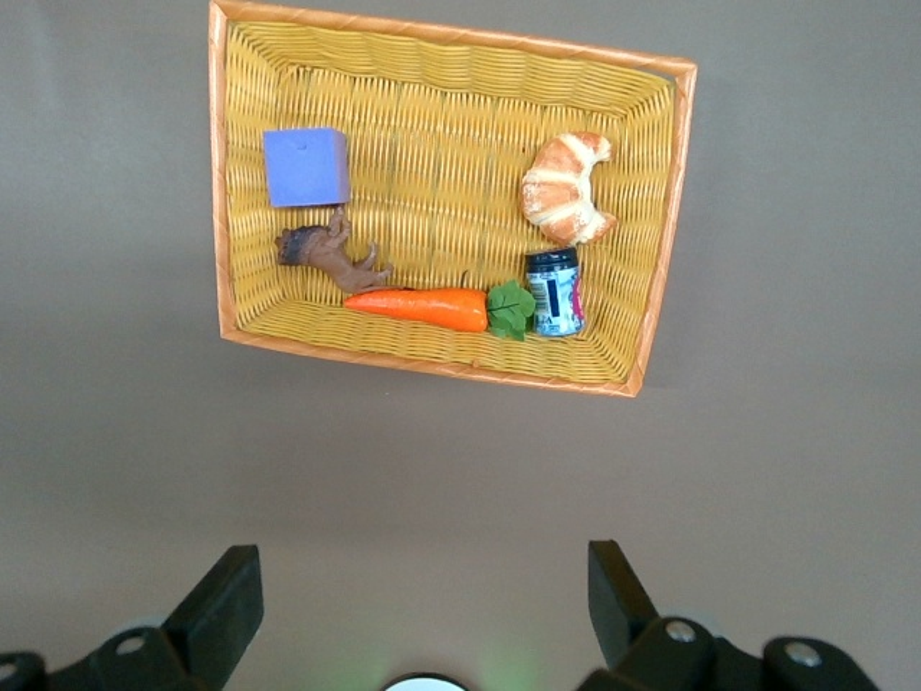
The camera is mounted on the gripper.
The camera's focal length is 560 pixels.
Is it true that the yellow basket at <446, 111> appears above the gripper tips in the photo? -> yes
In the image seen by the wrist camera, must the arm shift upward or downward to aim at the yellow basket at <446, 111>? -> up
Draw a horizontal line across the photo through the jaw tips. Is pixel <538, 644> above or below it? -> below
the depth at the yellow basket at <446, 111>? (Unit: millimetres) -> about 512 millimetres
